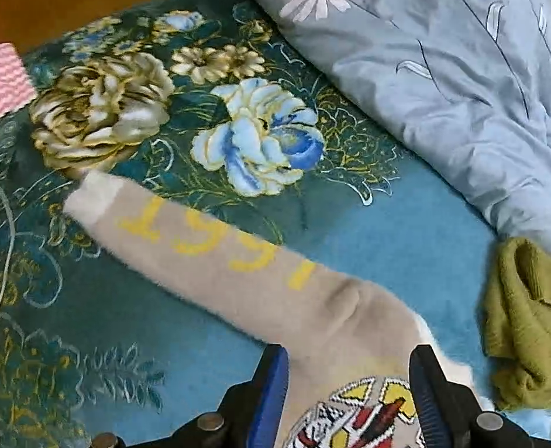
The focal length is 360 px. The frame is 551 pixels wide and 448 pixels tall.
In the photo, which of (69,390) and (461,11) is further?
(461,11)

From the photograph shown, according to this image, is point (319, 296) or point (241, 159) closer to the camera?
point (319, 296)

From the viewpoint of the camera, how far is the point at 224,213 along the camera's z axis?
434 mm

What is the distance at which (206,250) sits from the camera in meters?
0.393

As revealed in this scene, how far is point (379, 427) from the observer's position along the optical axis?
1.143 feet

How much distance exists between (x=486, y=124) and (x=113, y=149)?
58.4cm

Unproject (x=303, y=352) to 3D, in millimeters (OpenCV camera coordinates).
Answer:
(28, 140, 372)

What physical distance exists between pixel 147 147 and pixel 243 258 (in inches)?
7.58

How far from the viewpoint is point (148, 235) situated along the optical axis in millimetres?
382

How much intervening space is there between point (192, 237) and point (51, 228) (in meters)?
0.175

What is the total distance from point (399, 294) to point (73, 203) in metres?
0.429

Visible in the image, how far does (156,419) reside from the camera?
317 millimetres

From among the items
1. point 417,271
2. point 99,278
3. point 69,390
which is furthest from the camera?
point 417,271

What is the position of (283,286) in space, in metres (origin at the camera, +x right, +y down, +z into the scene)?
(0.009, 0.069, 0.399)

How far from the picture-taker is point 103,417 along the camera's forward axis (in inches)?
11.87

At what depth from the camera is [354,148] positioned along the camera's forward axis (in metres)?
0.531

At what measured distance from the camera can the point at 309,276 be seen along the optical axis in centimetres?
41.1

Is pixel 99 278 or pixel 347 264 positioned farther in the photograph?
pixel 347 264

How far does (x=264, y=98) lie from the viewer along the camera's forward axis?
51.5cm

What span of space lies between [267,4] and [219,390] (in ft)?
1.955

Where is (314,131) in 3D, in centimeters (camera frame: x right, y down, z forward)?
(5.5, -13.7, 51.9)

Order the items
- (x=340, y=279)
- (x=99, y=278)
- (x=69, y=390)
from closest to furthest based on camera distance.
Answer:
1. (x=69, y=390)
2. (x=99, y=278)
3. (x=340, y=279)

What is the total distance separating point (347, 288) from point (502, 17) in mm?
550
